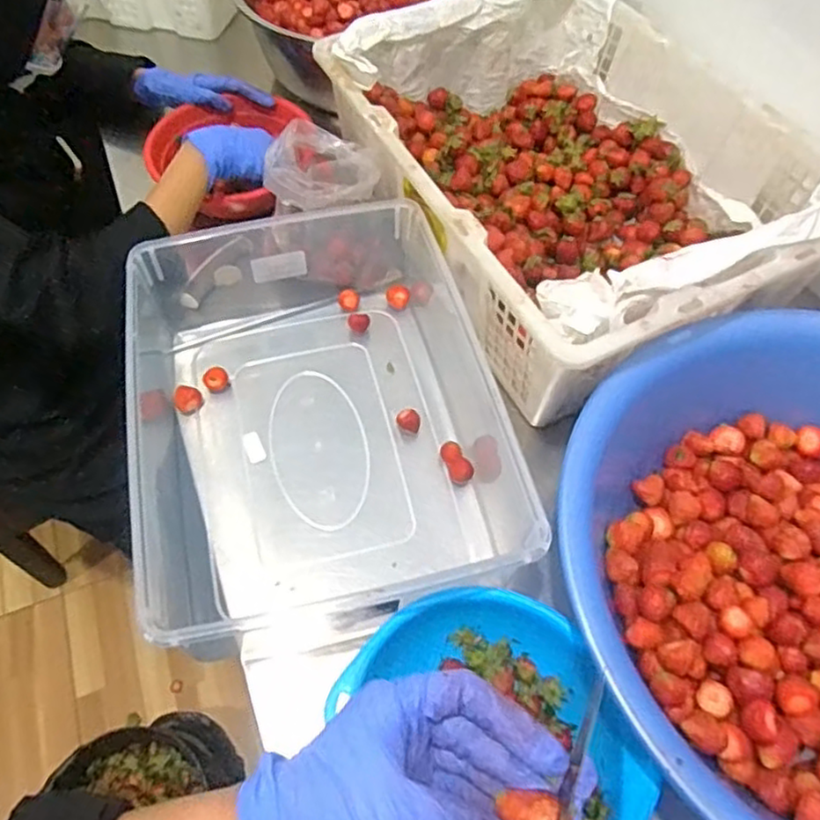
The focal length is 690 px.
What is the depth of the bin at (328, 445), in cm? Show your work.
Opposite edges: (135, 617), (546, 511)
Real size: about 38.6 cm
Size in the image = sqrt((546 - 135)^2 + (617 - 511)^2) = 424 px
Depth = focal length * real size / size in the image = 690 * 38.6 / 424 = 62.8 cm
